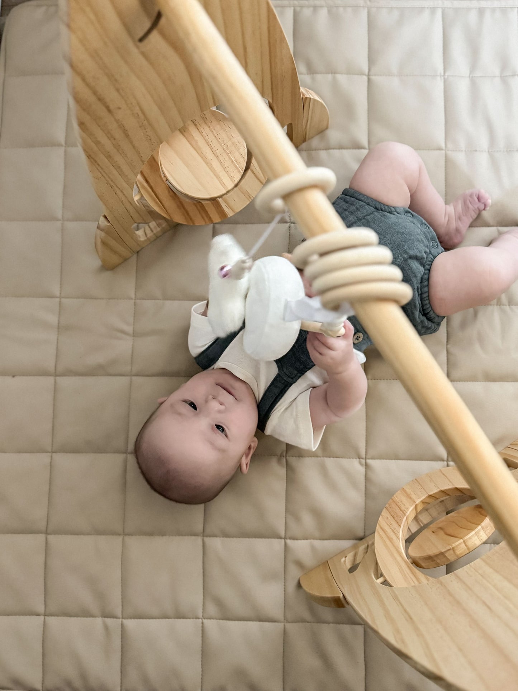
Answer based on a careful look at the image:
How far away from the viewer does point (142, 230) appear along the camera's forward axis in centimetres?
101

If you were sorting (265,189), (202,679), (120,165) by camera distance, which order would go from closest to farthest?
(265,189)
(120,165)
(202,679)

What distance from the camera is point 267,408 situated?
3.06 feet

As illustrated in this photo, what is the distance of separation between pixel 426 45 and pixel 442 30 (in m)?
0.04

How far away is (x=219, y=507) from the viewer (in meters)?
0.97

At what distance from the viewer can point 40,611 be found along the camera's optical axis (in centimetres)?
96

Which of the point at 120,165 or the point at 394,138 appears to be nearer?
the point at 120,165

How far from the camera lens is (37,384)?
1.01 m

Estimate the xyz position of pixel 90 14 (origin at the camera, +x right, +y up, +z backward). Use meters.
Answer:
(-0.17, 0.34, -0.54)

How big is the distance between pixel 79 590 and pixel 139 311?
0.53 metres

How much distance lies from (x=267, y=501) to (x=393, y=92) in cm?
84

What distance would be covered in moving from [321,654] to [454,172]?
93cm

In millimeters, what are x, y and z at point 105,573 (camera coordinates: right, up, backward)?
(-280, -417, -961)

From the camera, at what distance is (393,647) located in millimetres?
454

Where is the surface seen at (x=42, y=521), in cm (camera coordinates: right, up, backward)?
(-40, -33, -98)

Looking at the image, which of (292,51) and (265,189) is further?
(292,51)

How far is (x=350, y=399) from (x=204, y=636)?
1.67ft

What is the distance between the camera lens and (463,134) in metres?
1.04

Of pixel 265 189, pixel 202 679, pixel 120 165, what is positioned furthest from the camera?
pixel 202 679

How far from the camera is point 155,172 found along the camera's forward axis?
3.17ft

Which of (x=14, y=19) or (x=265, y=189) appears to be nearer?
(x=265, y=189)

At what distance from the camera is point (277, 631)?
94 cm

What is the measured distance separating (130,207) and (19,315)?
1.17ft
